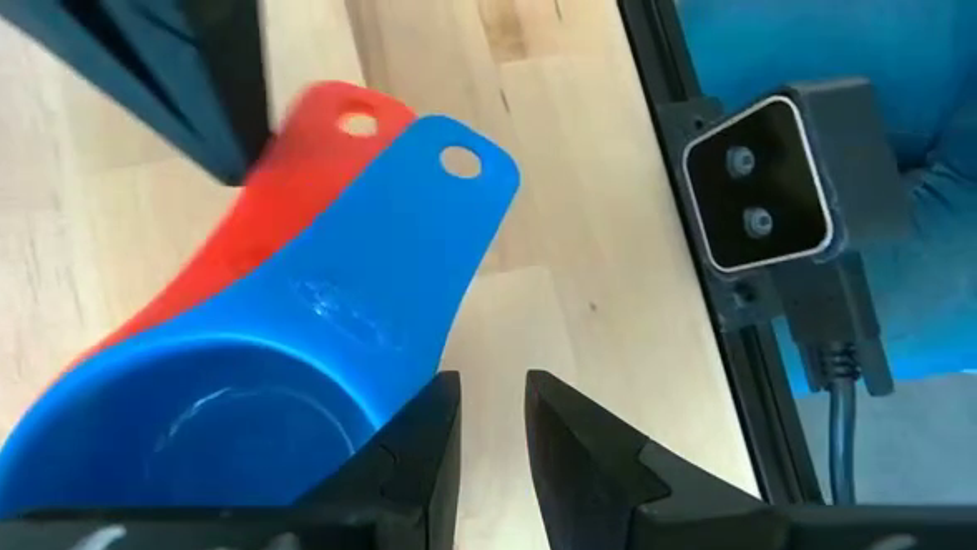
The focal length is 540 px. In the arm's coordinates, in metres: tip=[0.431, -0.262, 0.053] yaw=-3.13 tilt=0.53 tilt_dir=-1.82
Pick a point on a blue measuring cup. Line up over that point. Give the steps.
Blue measuring cup: at (218, 412)
Going straight down, the gripper lands at: (455, 396)
Gap right in the picture ≈ -0.063 m
Gap up in the picture ≈ -0.004 m
Picture right, in the arm's axes = (cos(yaw), sin(yaw)) = (cos(-3.13), sin(-3.13)) = (-1.000, -0.012)
Picture up, in the arm's axes = (-sin(yaw), cos(yaw)) = (0.012, -1.000)
Move = gap right × picture right + gap up × picture up = -0.063 × (-1.000, -0.012) + (-0.004) × (0.012, -1.000) = (0.063, 0.005) m
Goal = tip + move = (0.431, -0.262) + (0.063, 0.005) = (0.494, -0.257) m
Distance to move = √(0.063² + 0.005²) = 0.063 m
Already lined up (within 0.02 m)? 0.063 ≥ 0.02, so no
